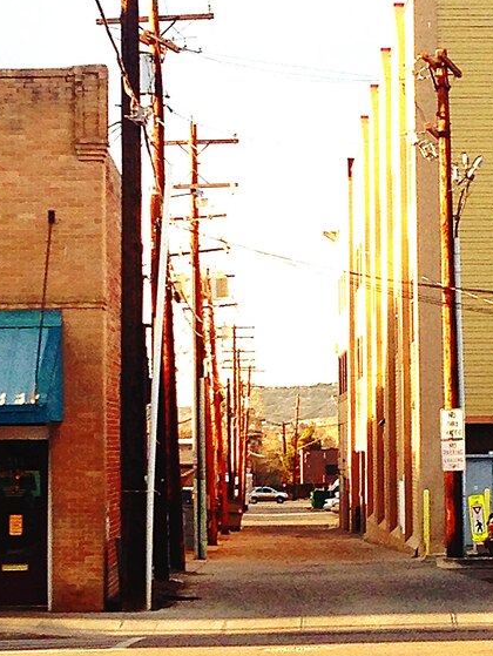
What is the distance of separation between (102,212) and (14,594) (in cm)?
551

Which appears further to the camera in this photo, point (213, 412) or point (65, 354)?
point (213, 412)

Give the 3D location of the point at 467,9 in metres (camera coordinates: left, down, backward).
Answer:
(-5.24, -7.53, -35.10)

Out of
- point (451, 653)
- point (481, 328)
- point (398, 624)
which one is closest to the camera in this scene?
point (451, 653)

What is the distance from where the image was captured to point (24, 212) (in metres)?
21.1

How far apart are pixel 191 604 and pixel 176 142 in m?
17.8

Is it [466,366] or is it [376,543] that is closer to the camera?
[466,366]

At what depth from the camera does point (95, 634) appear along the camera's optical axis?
1855 centimetres

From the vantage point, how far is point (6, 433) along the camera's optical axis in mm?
20792

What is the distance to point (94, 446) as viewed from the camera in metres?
20.7

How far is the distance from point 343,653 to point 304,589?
880cm

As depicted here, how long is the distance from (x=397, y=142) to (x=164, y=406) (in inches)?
526

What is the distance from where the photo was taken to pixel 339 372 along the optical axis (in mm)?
69412

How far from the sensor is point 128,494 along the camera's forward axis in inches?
798

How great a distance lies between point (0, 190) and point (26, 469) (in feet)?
13.1

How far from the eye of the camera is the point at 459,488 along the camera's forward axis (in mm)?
28823

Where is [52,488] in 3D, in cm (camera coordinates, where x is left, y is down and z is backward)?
(271, 224, -2067)

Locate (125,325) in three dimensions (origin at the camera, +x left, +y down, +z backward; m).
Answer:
(1.65, -0.03, -20.16)

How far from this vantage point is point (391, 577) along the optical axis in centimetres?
2557

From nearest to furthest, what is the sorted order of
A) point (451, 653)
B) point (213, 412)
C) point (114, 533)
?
point (451, 653) < point (114, 533) < point (213, 412)

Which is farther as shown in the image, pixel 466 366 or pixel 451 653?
pixel 466 366

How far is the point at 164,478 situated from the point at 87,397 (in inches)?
254

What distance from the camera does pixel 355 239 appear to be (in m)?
57.6
